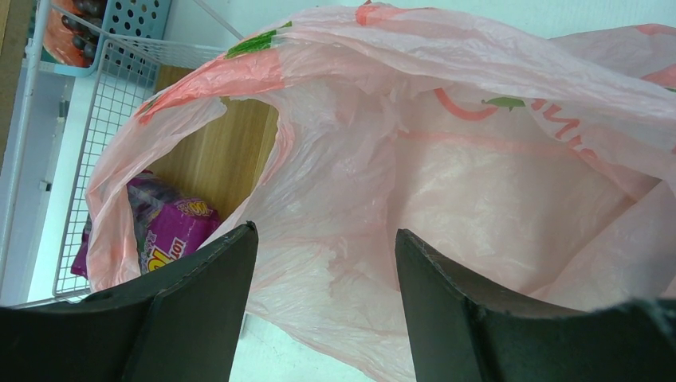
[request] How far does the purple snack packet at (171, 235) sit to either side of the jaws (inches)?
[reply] About 6.0 inches left.
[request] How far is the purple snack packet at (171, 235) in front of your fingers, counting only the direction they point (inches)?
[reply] Approximately 3.7 inches.
